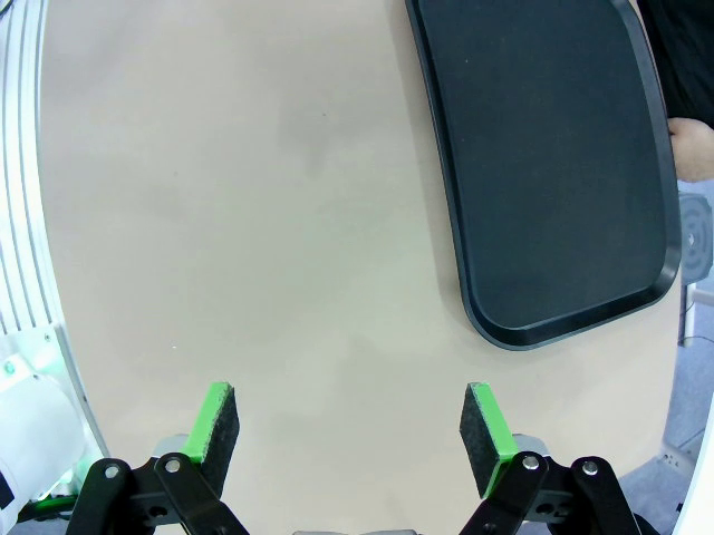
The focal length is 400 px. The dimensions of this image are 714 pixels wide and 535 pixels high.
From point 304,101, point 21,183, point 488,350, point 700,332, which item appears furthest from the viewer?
point 700,332

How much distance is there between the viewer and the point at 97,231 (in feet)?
0.862

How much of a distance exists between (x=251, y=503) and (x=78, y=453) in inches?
10.48

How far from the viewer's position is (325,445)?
0.311 m

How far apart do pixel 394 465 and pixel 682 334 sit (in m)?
1.791

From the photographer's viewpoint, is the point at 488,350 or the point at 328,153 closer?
the point at 328,153

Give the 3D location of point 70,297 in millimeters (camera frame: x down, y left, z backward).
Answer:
(17, 231, -266)

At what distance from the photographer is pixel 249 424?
30.0 cm

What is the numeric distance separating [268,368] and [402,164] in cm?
18.3

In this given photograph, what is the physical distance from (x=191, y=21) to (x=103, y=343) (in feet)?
0.864

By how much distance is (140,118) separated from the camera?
25.6cm

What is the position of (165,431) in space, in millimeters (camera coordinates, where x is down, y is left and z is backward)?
(129, 160, -292)

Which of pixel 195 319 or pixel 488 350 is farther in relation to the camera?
pixel 488 350

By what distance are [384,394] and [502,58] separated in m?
0.291

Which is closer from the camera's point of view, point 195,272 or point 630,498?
point 195,272

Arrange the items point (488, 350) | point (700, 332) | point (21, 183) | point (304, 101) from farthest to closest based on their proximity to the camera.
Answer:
point (700, 332) > point (21, 183) > point (488, 350) > point (304, 101)

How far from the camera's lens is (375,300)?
30.0 centimetres

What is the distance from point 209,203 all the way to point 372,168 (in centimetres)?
12.0

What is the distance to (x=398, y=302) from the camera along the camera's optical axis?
0.303 m

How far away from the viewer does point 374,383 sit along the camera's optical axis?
0.309 m

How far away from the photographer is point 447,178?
0.935ft

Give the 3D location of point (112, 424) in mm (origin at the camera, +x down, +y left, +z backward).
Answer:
(127, 211, -284)

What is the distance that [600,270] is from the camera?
1.059ft
